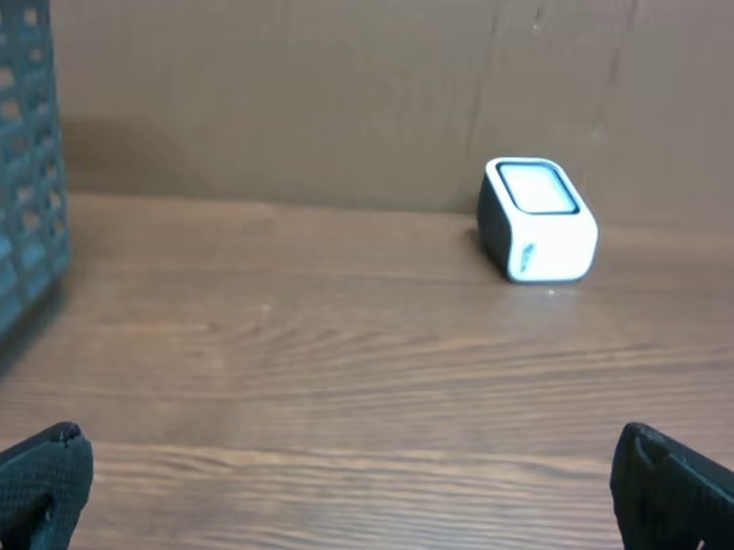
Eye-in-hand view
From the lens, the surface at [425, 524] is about 26.7 centimeters away.
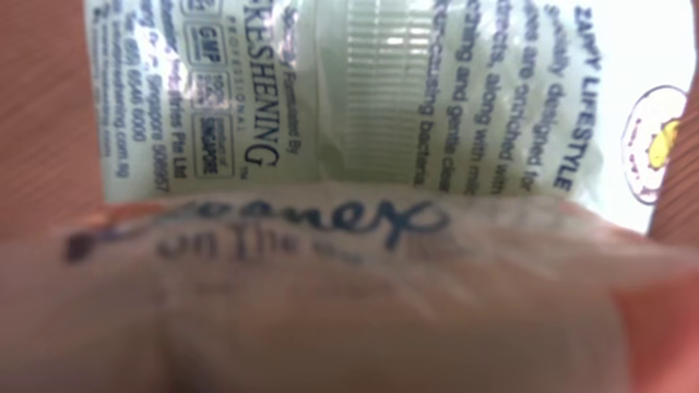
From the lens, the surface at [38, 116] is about 24.6 centimeters away.
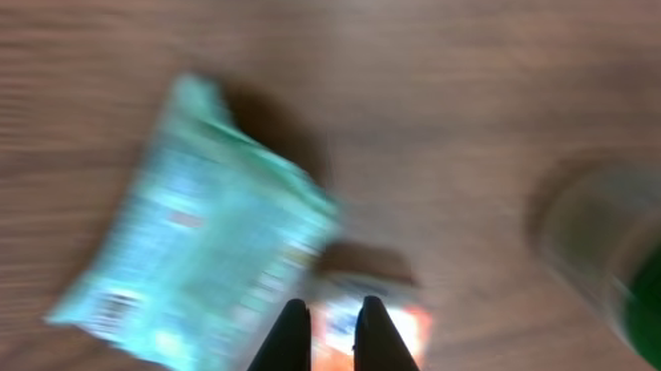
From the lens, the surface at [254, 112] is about 18.0 centimeters away.
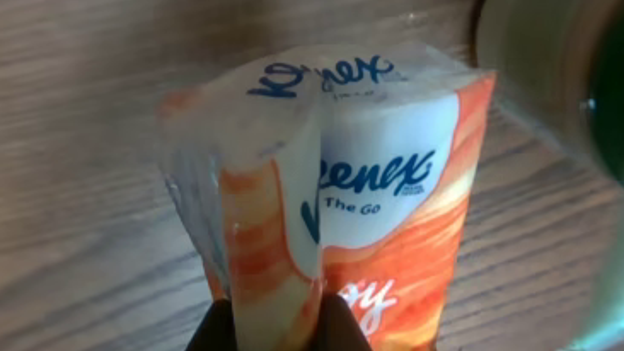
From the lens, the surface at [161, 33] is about 16.3 centimeters away.
